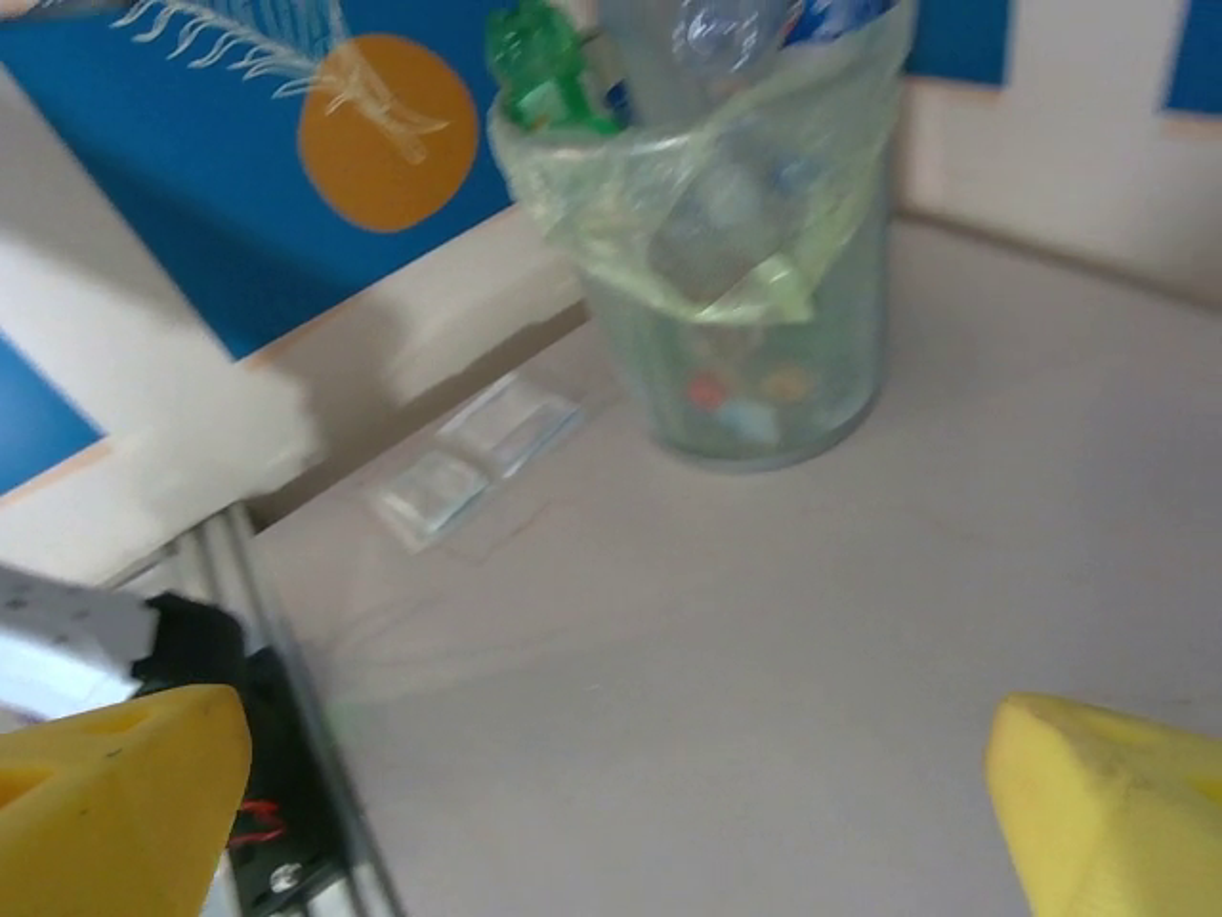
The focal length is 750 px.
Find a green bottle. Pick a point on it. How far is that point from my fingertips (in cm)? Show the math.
Where the fingertips would meet: at (617, 727), depth ≈ 9.4 cm
Green bottle: at (531, 46), depth ≈ 45.4 cm
Forward = object depth - fingertip depth = 45.4 - 9.4 = 36.0 cm
Right of the fingertips ≈ -4.7 cm
Down from the fingertips ≈ -28.4 cm
Straight-line distance = √(forward² + right² + down²) = √(36.0² + (-4.7)² + (-28.4)²) = 46.1 cm
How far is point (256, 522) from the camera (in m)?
0.755
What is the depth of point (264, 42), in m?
0.576
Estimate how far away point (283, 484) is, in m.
0.770
